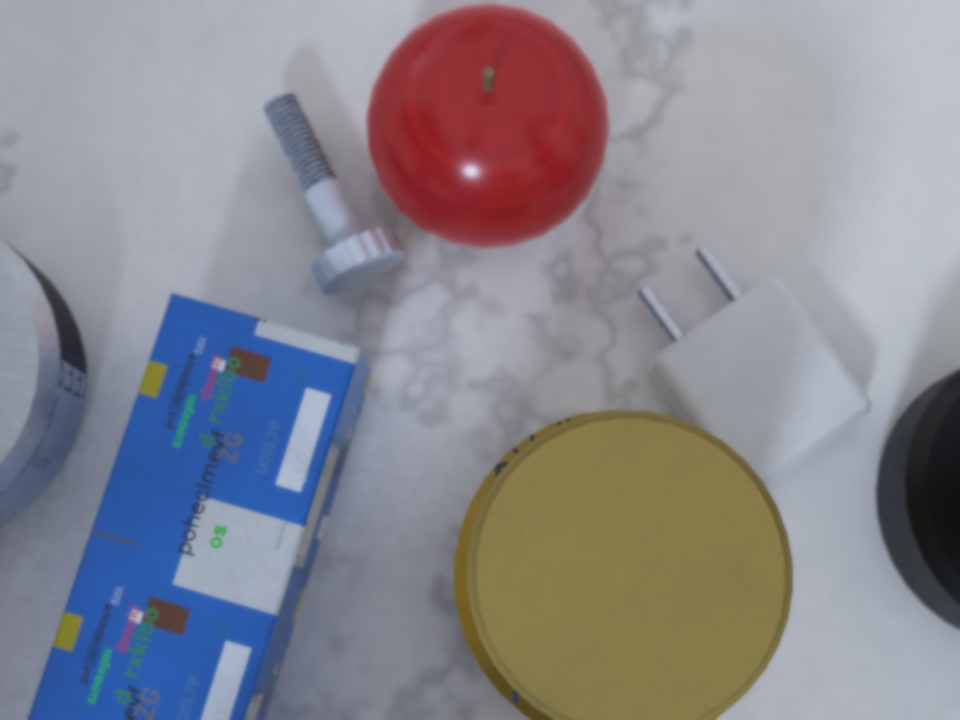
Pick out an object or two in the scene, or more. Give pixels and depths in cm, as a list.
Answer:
- bolt (330, 206): 38.8 cm

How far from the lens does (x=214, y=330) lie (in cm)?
35.9

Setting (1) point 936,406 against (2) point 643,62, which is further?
(2) point 643,62

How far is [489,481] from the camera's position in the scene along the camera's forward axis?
29.8 centimetres

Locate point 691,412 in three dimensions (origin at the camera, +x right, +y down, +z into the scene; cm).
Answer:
(5.4, 1.3, 38.1)

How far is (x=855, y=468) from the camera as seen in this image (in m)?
0.393

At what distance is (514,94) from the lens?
352mm

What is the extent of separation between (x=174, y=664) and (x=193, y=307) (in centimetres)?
8.4

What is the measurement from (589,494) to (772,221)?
0.502ft

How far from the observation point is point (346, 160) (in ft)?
1.339

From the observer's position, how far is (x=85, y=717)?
34.3cm

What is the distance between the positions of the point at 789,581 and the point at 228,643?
0.449ft

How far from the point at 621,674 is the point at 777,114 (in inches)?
7.64

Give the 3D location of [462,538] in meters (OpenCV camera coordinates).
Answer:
(-0.003, 0.035, 0.296)

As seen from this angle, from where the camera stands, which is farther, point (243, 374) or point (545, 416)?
point (545, 416)

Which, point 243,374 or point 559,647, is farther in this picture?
point 243,374

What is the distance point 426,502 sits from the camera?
1.285 feet

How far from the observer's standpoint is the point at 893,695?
383 mm
